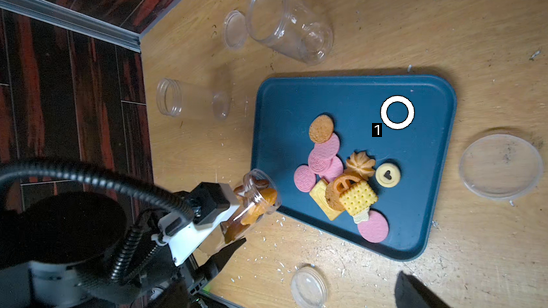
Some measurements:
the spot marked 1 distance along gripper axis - 22.0 cm
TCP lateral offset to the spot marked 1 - right: 13.6 cm
